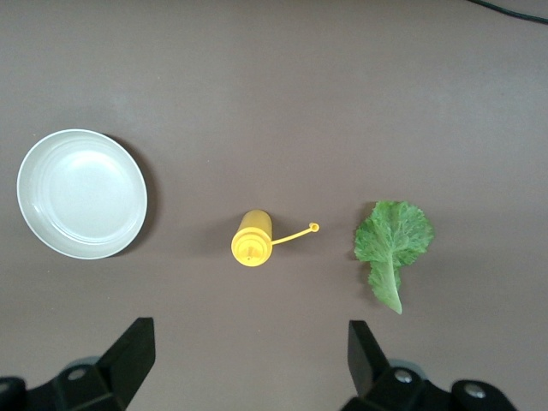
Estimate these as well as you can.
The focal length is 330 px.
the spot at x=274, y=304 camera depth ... 0.549 m
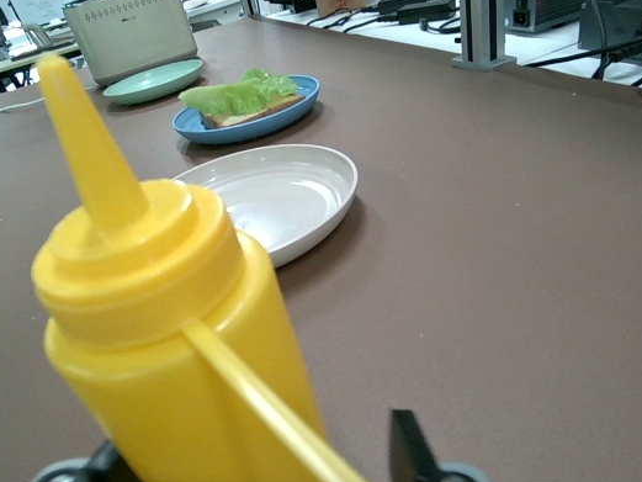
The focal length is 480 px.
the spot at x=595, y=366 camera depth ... 0.219 m
